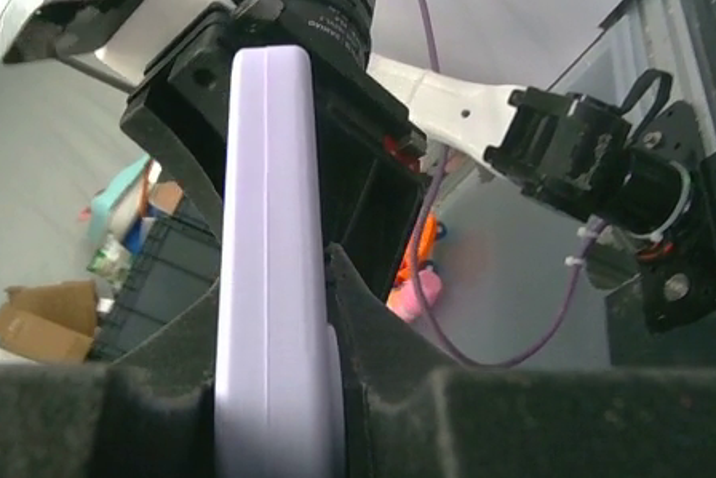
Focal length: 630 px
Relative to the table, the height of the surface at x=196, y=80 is 34.9cm.
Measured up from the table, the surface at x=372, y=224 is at 27.3cm.
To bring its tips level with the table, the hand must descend 30.6cm.
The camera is 32.8cm above the table.
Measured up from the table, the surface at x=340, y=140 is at 29.7cm.
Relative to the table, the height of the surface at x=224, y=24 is 34.8cm.
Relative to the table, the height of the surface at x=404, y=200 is 26.5cm.
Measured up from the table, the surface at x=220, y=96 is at 34.0cm.
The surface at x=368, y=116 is 29.0cm above the table.
